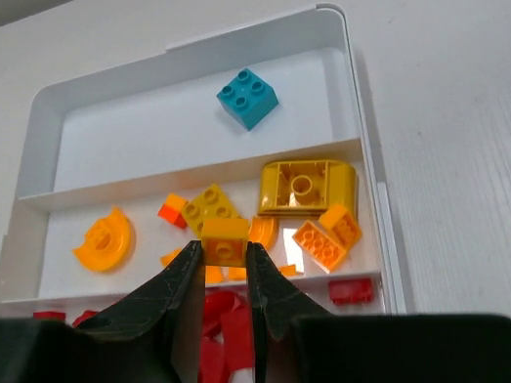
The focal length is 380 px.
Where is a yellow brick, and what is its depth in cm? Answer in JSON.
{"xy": [224, 236], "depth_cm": 13.5}
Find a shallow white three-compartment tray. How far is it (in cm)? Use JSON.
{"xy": [131, 134], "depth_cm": 32.5}
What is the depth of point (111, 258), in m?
0.281
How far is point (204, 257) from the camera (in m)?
0.124
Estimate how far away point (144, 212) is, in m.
0.294
